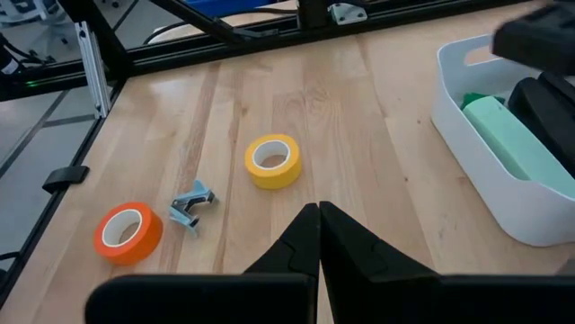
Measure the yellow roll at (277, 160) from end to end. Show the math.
Real size: about 5.9 cm
Edge pixels: (246, 167), (299, 156)
Size in the image = sqrt((299 - 246)^2 + (167 - 156)^2) = 54 px
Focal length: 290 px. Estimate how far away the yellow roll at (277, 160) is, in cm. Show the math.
Depth = focal length * real size / size in the image = 290 * 5.9 / 54 = 31.7 cm
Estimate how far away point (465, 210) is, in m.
0.265
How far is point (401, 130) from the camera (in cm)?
33.8
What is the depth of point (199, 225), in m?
0.308
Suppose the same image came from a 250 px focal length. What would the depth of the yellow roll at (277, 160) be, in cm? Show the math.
Depth = focal length * real size / size in the image = 250 * 5.9 / 54 = 27.3 cm
